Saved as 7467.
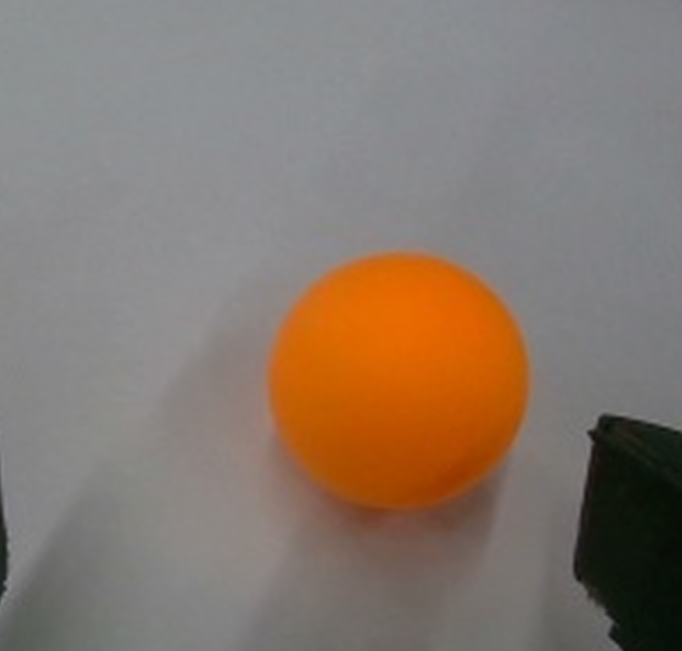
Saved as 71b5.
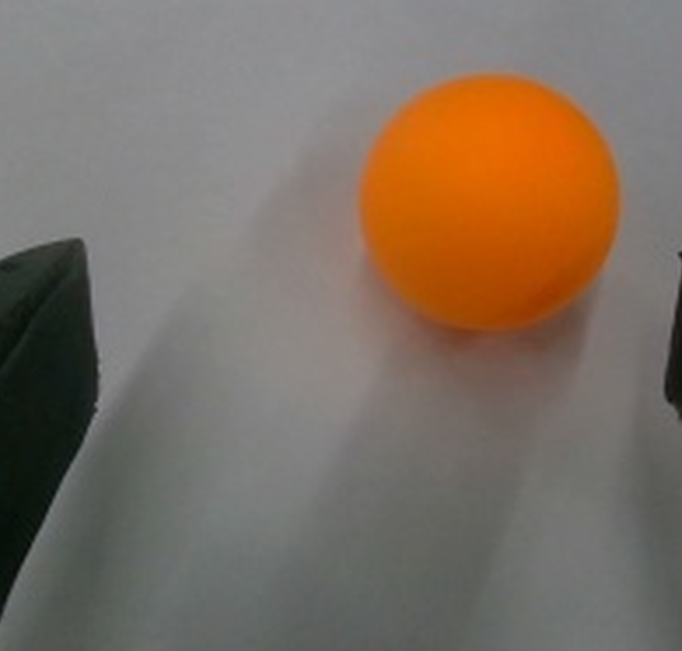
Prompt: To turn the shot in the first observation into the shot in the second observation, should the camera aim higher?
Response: No

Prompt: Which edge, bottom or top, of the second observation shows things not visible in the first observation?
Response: Bottom

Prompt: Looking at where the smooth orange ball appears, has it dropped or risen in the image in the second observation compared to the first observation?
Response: Risen

